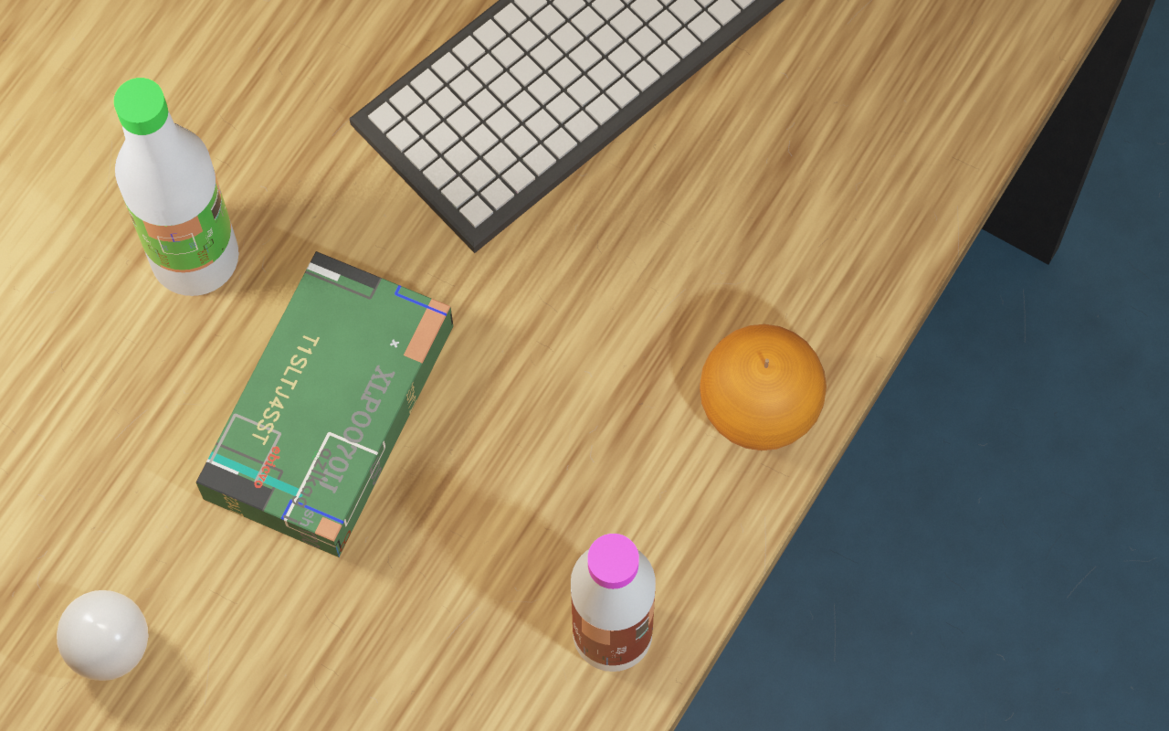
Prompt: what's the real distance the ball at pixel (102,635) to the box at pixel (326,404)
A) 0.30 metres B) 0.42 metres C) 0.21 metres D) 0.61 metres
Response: C)

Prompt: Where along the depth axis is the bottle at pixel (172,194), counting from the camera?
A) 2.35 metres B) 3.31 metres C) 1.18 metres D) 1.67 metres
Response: D)

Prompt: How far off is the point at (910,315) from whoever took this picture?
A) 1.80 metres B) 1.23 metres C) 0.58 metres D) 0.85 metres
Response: A)

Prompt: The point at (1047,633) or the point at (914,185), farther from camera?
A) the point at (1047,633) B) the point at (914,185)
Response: A)

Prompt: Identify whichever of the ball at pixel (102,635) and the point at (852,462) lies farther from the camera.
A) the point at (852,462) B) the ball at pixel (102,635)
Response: A)

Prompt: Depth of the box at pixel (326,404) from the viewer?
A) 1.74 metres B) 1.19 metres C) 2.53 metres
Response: A)

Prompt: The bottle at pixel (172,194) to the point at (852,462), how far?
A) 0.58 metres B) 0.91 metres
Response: B)

